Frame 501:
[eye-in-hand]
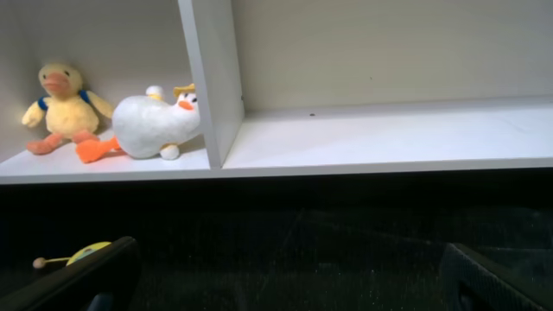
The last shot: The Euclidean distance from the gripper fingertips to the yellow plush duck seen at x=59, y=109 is 44.7cm.
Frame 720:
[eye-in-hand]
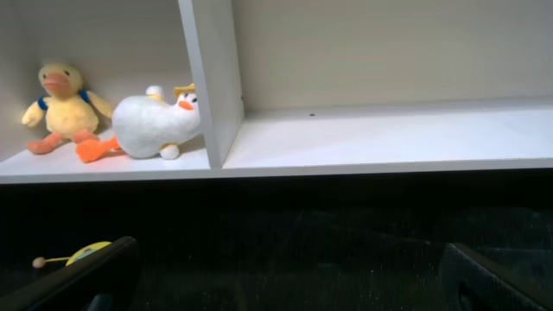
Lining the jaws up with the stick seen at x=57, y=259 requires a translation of 26.1cm left and 19.0cm down.
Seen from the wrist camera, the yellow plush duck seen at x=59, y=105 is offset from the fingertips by 31.8cm left.
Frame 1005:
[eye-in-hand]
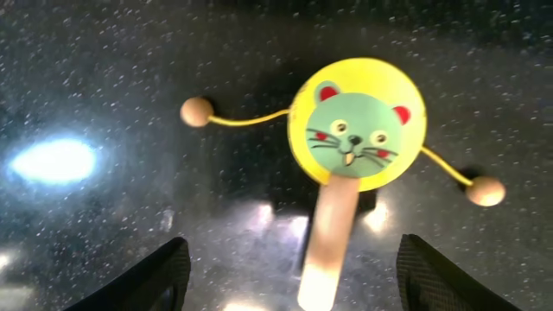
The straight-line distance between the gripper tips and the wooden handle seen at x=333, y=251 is 2.5cm.
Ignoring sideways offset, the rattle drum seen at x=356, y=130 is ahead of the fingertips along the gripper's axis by 2.1cm.
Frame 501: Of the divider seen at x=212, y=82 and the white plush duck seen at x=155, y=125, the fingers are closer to the divider.
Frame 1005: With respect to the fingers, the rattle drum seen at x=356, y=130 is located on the right.
